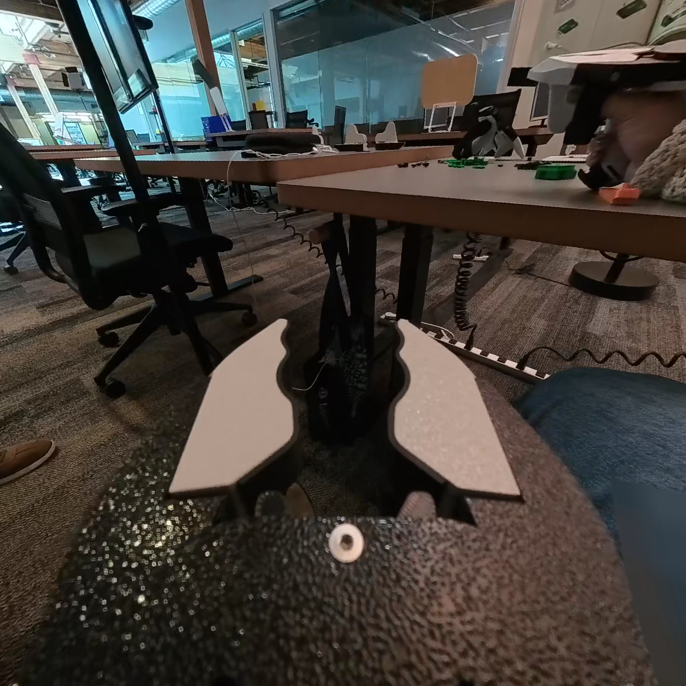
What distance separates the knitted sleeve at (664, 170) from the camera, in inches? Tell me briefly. Depth: 9.9 in.
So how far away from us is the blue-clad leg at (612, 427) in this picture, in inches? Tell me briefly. 8.7 in, roughly.
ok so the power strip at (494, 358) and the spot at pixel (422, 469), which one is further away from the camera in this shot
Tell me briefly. The power strip at (494, 358) is more distant.
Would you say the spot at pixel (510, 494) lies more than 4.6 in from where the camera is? No.
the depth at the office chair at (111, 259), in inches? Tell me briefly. 33.3 in.
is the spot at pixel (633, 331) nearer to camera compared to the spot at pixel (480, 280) Yes.
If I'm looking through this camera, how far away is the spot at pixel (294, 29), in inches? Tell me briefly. The depth is 175.4 in.
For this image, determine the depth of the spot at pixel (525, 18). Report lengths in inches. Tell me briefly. It's 113.4 in away.
